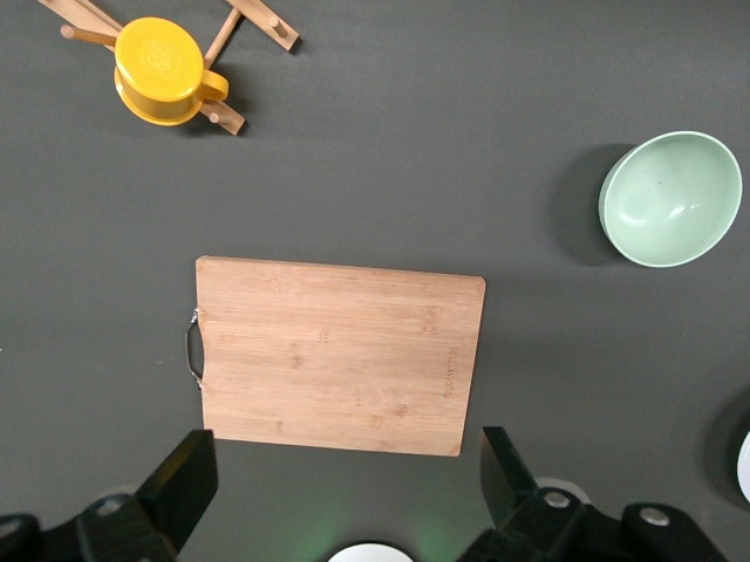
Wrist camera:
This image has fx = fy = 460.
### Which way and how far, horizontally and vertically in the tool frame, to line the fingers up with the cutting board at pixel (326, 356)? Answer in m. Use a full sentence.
It's 0.053 m left and 0.056 m down in the gripper's frame.

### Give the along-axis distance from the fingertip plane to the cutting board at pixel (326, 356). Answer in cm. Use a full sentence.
In the pointing direction, the distance still to close between the jaws and the cutting board at pixel (326, 356) is 37.8 cm.

